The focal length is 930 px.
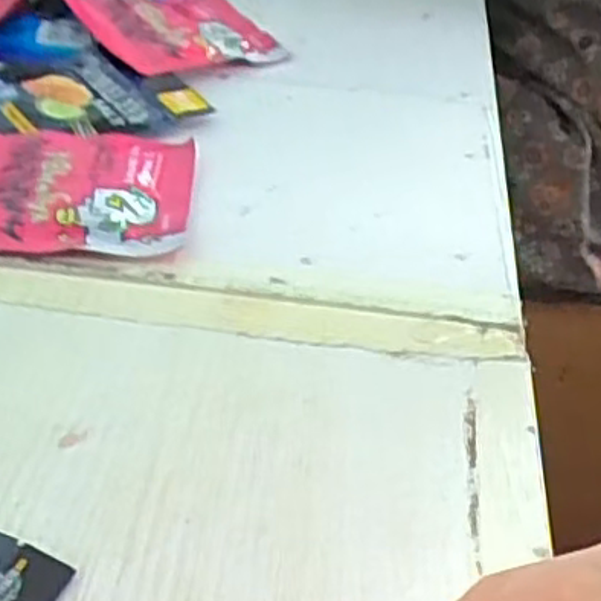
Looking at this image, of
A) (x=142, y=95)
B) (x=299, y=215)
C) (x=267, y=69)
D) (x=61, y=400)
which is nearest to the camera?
(x=61, y=400)

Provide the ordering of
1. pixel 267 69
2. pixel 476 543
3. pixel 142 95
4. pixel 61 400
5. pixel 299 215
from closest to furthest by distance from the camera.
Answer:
pixel 476 543, pixel 61 400, pixel 299 215, pixel 142 95, pixel 267 69

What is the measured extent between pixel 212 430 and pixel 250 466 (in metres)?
0.02

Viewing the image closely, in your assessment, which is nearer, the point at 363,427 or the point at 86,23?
the point at 363,427

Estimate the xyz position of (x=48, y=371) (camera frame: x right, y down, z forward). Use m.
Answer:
(-0.093, 0.026, 0.344)

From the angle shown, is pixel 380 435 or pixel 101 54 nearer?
pixel 380 435

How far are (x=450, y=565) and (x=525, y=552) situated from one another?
2.5 cm

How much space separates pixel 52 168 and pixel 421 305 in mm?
181

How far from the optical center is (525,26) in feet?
2.79

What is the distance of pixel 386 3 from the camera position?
25.07 inches

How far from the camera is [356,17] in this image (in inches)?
24.58

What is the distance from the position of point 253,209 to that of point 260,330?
3.37 inches

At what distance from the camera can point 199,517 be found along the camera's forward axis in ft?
0.97

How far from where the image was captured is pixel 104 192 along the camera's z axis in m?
0.42

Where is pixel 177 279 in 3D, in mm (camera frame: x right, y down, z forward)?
(-51, -8, 387)

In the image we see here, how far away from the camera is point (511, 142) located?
813 mm

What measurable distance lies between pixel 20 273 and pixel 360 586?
0.644 ft

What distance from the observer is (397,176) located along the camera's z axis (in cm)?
45.1

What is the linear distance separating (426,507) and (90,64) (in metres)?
0.33

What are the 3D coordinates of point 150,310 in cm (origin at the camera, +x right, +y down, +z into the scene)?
(-6.0, 0.4, 37.2)

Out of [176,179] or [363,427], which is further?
[176,179]

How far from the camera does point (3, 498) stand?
29.3 centimetres

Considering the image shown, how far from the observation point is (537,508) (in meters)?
0.31
